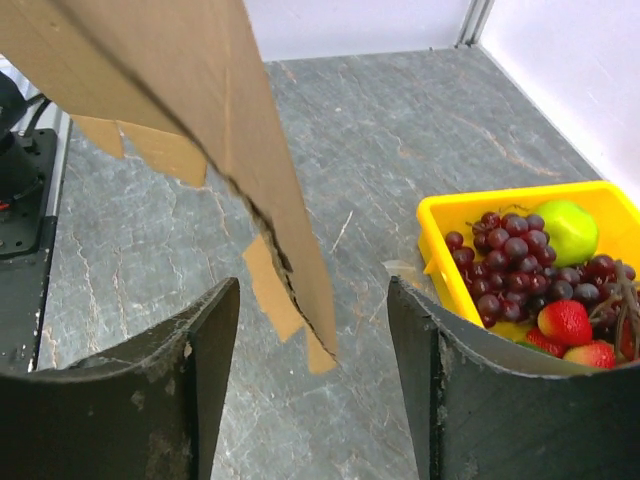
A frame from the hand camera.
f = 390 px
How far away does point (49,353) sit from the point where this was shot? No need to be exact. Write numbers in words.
Thirty-five centimetres
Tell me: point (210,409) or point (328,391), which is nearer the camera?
Point (210,409)
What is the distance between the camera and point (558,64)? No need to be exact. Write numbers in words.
Sixty-one centimetres
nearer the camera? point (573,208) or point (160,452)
Point (160,452)
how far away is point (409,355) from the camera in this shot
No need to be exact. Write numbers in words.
Twelve centimetres
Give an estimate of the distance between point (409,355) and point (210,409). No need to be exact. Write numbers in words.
Six centimetres
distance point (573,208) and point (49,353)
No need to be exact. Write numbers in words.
Fifty-three centimetres
